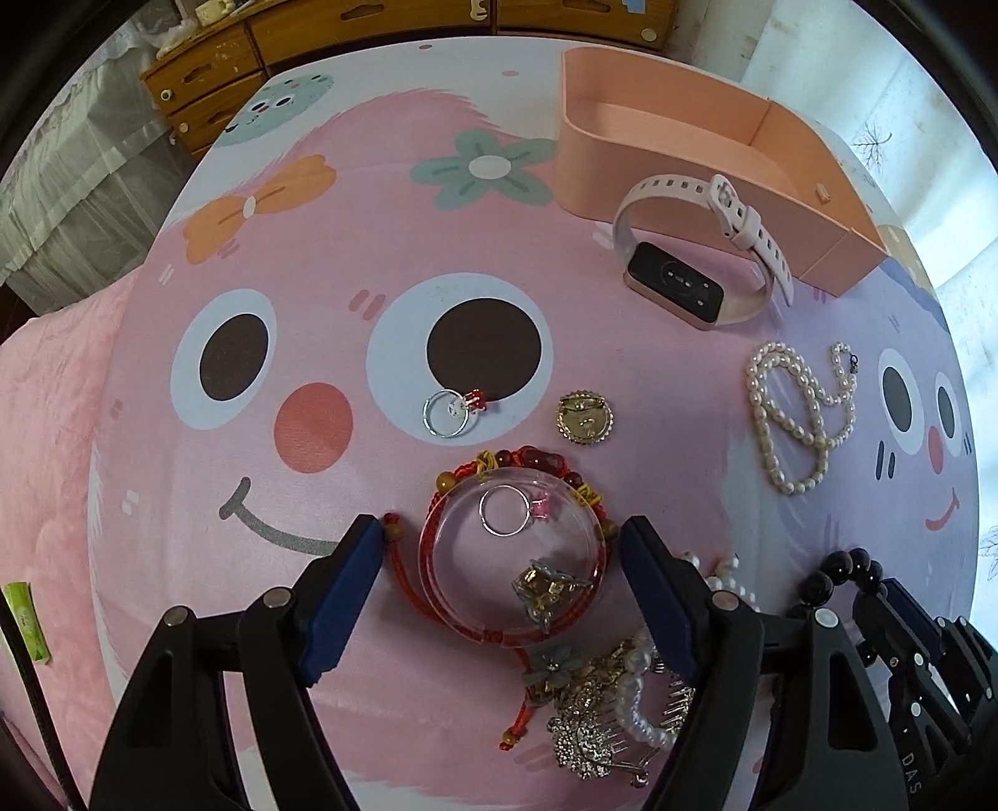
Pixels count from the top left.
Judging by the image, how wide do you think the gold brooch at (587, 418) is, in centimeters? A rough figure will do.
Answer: roughly 2 cm
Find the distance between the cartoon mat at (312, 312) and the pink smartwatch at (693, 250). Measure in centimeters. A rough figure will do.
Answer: roughly 17 cm
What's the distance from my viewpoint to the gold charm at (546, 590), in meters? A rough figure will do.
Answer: roughly 0.11 m
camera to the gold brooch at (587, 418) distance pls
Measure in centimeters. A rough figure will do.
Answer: roughly 13 cm
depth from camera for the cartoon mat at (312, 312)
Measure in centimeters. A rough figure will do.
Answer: roughly 14 cm
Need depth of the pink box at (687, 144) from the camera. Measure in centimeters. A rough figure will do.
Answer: roughly 17 cm
